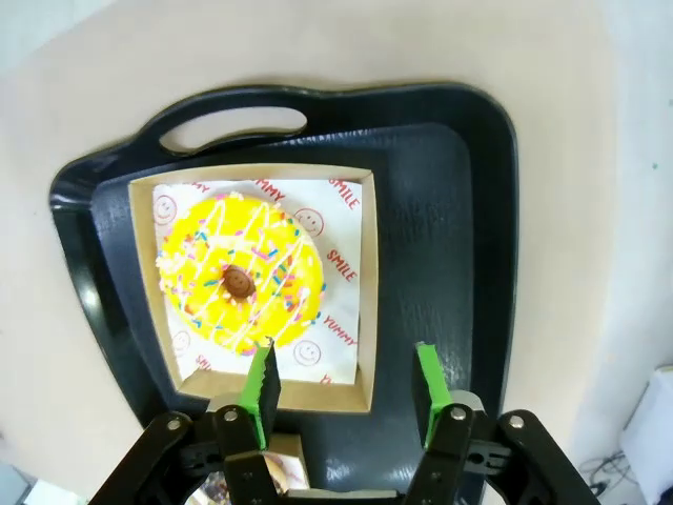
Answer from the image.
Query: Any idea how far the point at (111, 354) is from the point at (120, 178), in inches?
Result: Somewhere around 5.3in.
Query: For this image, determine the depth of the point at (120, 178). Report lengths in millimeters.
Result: 216mm from the camera.
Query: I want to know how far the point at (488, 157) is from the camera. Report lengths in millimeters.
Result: The depth is 179mm.
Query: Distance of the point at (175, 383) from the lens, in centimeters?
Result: Looks like 26.3cm.
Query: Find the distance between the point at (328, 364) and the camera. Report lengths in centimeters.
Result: The point at (328, 364) sits about 25.1cm away.
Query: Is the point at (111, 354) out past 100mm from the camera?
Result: Yes.
